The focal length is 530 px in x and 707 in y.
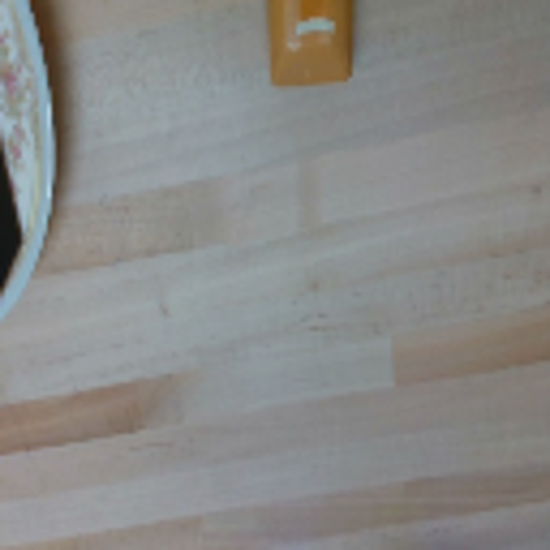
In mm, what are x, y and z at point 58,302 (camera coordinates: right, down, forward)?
(-153, 15, 377)

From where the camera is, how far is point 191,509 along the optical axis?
445 mm

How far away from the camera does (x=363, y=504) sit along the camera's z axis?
44.6 cm

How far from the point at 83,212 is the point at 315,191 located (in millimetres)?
154

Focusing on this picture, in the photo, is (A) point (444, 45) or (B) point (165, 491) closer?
(A) point (444, 45)

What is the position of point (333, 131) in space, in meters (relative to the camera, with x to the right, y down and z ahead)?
(0.036, -0.067, 0.334)

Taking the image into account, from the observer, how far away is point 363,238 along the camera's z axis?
0.360 meters

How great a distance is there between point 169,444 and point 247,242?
14.6 centimetres

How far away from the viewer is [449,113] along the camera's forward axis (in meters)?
0.331

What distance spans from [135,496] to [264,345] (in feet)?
0.503

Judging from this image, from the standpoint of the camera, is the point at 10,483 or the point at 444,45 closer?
the point at 444,45

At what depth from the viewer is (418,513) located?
0.451 metres

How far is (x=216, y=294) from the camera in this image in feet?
1.231

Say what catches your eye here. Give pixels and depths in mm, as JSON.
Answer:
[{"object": "bread", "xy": [311, 40], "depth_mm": 294}, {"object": "plate", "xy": [19, 174], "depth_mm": 332}]

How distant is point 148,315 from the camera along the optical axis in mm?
380

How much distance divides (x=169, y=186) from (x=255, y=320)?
94 mm

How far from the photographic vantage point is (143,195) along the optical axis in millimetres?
349
